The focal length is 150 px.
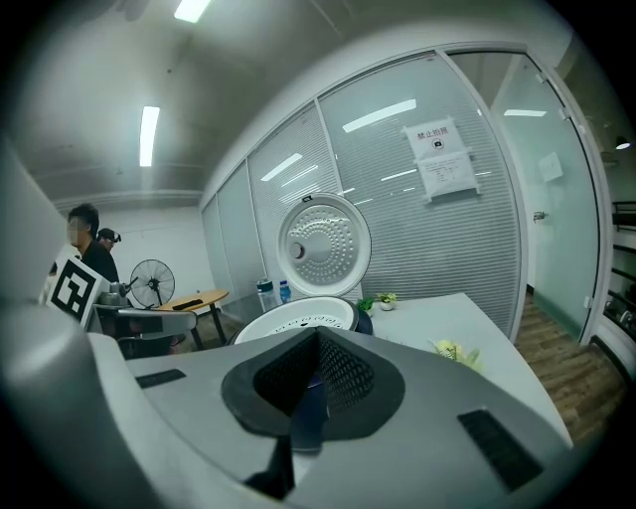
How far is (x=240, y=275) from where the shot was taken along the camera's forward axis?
80.93 inches

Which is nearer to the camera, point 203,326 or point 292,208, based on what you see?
point 292,208

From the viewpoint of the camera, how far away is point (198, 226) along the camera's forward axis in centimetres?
277.3

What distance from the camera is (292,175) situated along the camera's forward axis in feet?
4.069

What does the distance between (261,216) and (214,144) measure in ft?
6.651

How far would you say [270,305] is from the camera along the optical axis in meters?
0.631

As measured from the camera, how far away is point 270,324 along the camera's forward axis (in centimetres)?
33.0

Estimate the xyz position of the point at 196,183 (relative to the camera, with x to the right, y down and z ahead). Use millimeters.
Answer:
(-2591, -1522, 2560)

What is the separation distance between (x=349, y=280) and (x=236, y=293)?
8.084 feet

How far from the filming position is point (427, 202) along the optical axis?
729 mm

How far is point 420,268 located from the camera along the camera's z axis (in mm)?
812

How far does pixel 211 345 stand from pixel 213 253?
1.719 m

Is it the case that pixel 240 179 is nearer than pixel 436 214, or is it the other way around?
pixel 436 214

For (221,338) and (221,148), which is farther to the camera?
(221,148)

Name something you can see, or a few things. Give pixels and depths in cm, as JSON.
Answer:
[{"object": "tray", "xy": [296, 319], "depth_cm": 35.0}]

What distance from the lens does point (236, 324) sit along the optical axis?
2.336 m

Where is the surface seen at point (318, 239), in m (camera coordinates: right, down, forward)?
(0.006, -0.037, 0.379)

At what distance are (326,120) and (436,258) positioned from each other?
4.193 feet
